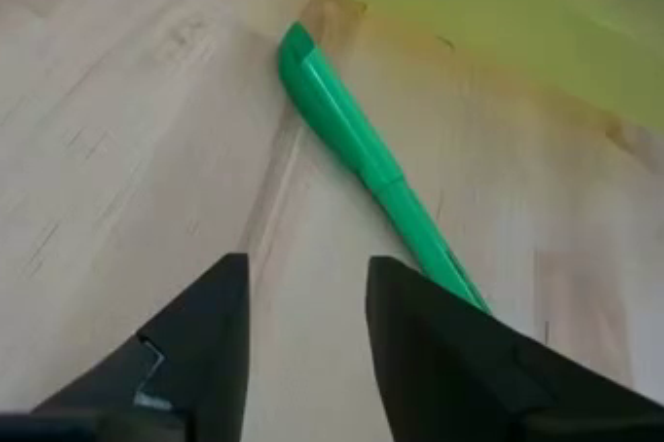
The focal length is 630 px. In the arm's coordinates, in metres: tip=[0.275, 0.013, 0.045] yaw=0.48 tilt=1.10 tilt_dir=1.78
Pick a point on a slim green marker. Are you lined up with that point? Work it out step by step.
Slim green marker: pixel (328, 106)
Spot straight below the gripper: (201, 374)
Error right in the picture ~ 0.032 m
Error up in the picture ~ 0.088 m
Picture right, in the arm's axes = (cos(yaw), sin(yaw)) = (cos(0.48), sin(0.48)) = (0.887, 0.462)
Picture up, in the arm's axes = (-sin(yaw), cos(yaw)) = (-0.462, 0.887)
Move = error right * picture right + error up * picture up = 0.032 * (0.887, 0.462) + 0.088 * (-0.462, 0.887) = (-0.012, 0.093) m
Goal = tip + move = (0.275, 0.013) + (-0.012, 0.093) = (0.263, 0.106) m
Length of the move = sqrt((-0.012)**2 + 0.093**2) = 0.094 m
Lined up (within 0.02 m)? 0.094 >= 0.02, so no
